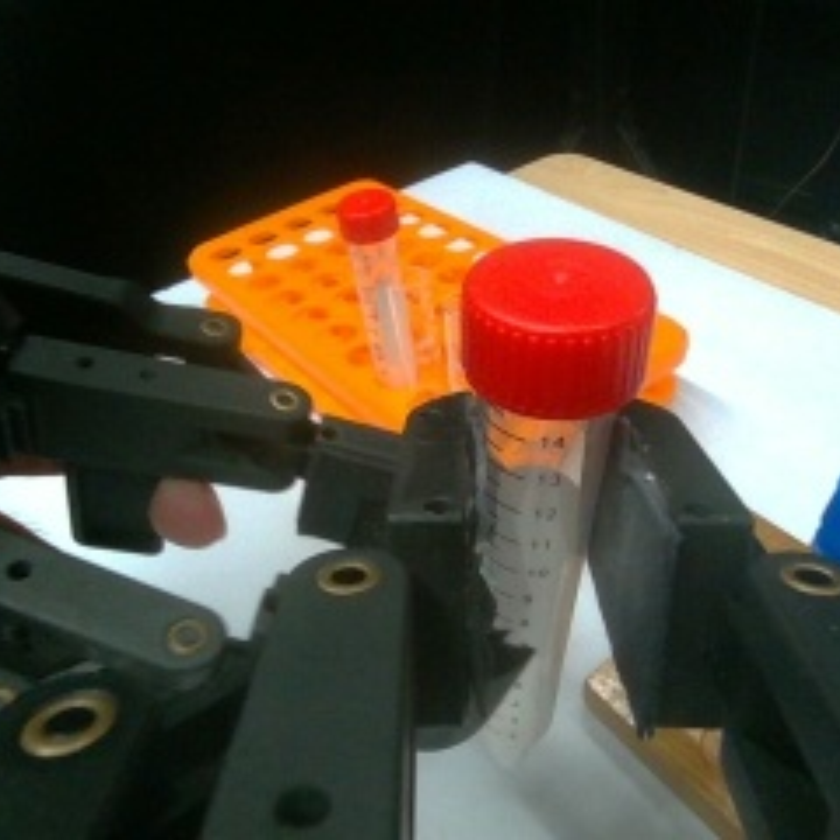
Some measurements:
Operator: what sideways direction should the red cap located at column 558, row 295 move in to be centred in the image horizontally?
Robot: Left.
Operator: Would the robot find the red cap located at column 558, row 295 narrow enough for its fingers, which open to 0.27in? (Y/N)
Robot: N.
